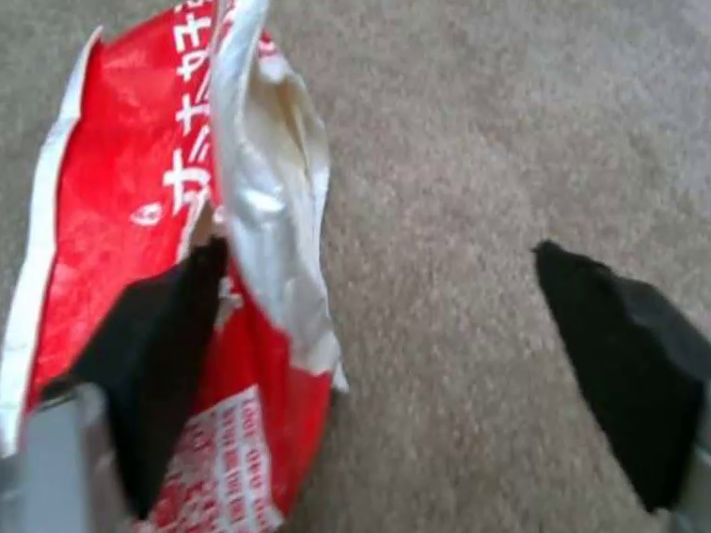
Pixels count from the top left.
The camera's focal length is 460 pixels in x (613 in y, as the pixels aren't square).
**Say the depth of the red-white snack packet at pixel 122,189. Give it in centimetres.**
~13.8 centimetres

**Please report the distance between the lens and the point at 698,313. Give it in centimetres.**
~17.7 centimetres

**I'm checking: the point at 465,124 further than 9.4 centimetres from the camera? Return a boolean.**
true

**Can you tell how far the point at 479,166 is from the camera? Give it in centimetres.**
~19.3 centimetres

